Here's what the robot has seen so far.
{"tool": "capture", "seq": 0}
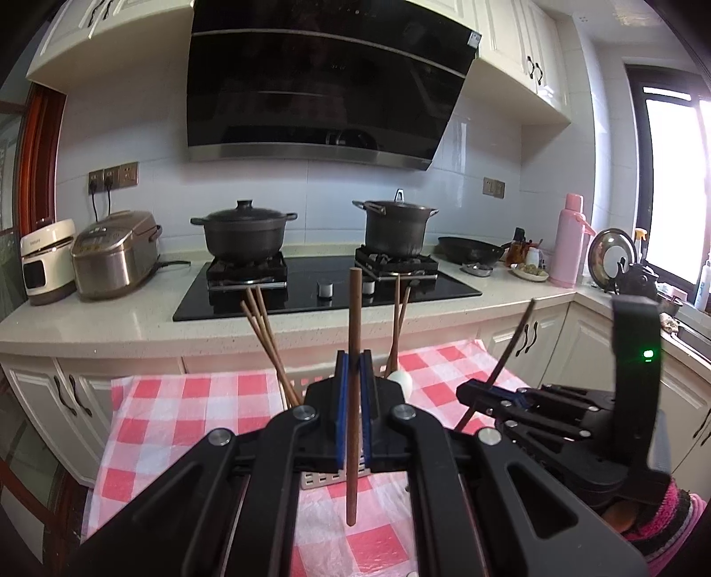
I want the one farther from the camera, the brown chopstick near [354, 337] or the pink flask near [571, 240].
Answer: The pink flask.
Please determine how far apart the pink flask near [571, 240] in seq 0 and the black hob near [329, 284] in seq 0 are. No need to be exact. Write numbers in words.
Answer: Ninety-seven centimetres.
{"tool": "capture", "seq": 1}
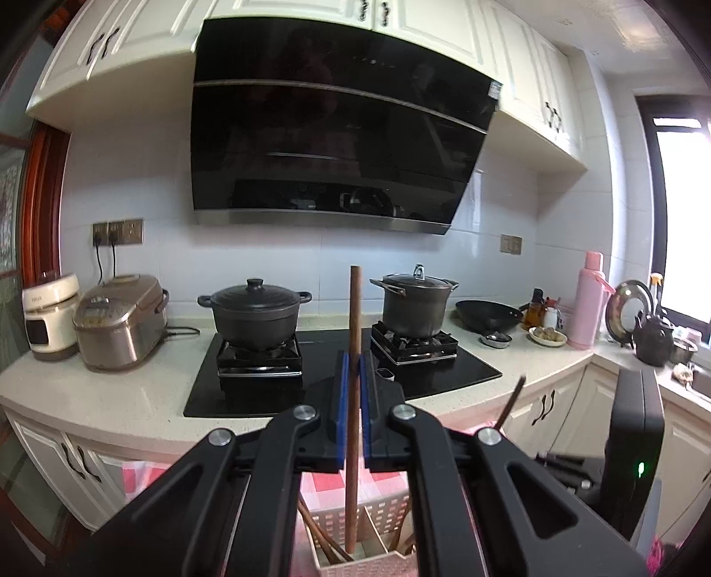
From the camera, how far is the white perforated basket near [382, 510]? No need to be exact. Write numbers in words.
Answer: Twenty-seven centimetres.
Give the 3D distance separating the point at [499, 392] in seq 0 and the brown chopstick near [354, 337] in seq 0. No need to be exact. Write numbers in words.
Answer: Thirteen centimetres.
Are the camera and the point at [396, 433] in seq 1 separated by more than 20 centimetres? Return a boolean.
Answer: False
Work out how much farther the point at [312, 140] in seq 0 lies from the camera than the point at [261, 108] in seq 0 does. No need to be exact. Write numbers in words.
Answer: Fourteen centimetres.
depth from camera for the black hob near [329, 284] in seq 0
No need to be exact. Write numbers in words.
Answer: Sixty-one centimetres.
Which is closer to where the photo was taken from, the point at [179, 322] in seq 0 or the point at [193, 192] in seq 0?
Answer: The point at [179, 322] in seq 0.
